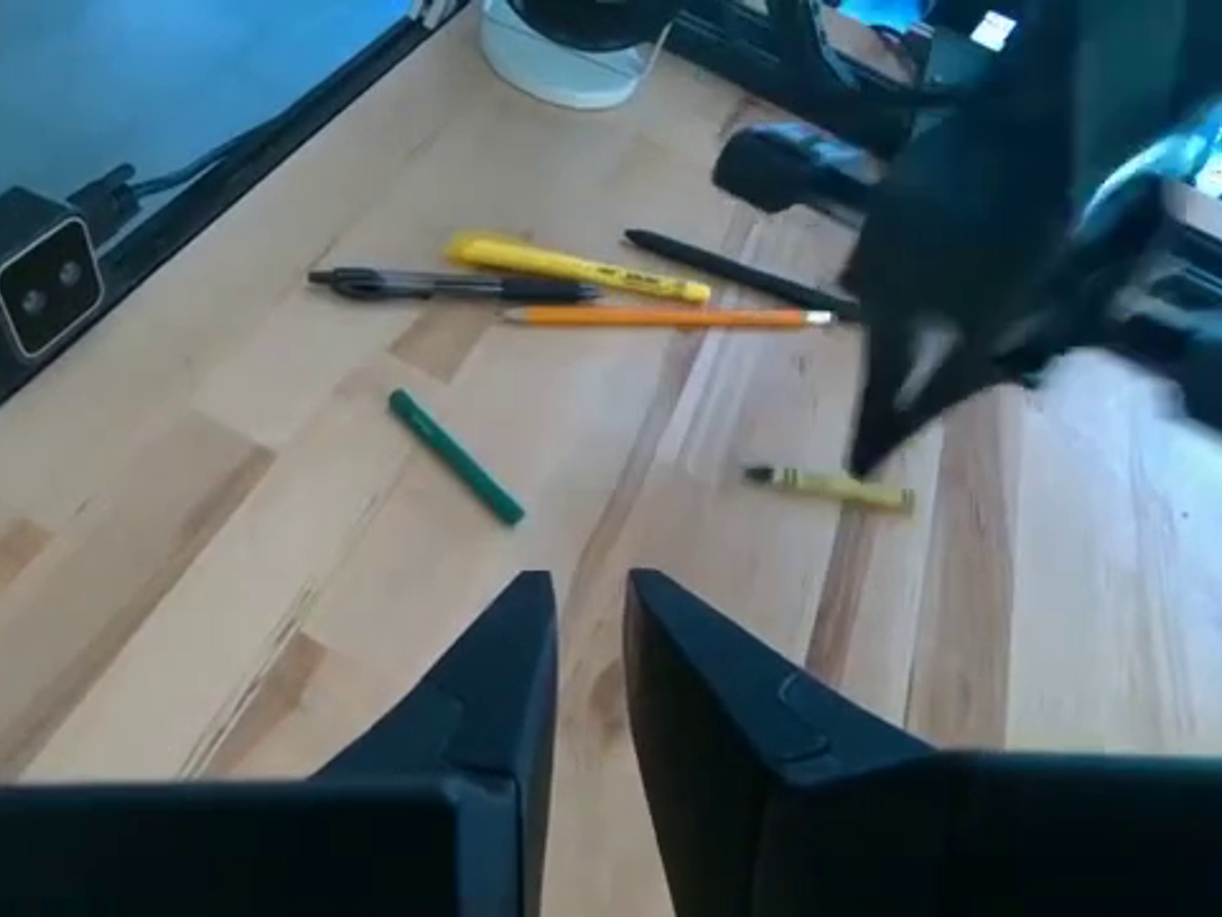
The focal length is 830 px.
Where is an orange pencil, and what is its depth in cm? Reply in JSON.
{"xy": [571, 317], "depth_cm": 39.5}
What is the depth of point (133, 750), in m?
0.251
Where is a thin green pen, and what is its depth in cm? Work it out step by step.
Location: (502, 505)
Opposite edges: (392, 394), (518, 520)
Apparent size = √((518 − 392)² + (520 − 394)²) = 178 px
Real size ≈ 7.5 cm
Depth = focal length × real size ÷ apparent size = 830 × 7.5 ÷ 178 = 35.0 cm
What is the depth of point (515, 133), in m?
0.470
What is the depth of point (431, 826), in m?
0.035
